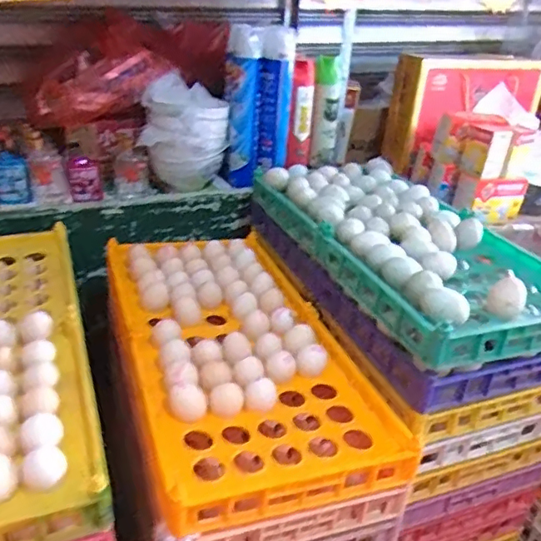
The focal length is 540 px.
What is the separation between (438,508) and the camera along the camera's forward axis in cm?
79.1

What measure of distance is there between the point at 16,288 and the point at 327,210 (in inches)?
20.14

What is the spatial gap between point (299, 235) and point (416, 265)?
23.8cm

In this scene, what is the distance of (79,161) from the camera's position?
107.2cm

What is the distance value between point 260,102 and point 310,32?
0.399 meters

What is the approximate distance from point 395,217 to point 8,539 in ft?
2.296

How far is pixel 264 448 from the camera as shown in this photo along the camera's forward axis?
0.633 meters

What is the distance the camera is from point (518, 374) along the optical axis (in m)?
0.703

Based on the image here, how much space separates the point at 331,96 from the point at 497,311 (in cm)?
69.0

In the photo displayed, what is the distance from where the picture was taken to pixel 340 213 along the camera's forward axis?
0.907 metres

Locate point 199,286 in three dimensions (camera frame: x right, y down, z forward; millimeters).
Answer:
(-116, 27, 872)

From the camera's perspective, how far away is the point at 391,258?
0.748 m

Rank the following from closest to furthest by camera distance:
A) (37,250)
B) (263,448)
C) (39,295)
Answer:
1. (263,448)
2. (39,295)
3. (37,250)

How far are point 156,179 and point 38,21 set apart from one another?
48.1 centimetres

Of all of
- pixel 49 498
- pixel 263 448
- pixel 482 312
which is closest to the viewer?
pixel 49 498

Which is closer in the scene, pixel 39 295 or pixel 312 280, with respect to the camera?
pixel 39 295

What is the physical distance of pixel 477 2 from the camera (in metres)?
1.340

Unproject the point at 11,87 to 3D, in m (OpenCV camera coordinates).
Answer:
(-0.641, -0.451, 1.307)

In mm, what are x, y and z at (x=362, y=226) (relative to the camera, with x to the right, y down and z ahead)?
(141, -67, 842)

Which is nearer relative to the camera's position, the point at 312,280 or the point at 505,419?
the point at 505,419

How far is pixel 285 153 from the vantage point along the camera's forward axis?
1.238 meters

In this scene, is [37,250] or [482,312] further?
[37,250]

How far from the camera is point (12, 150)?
3.631 ft
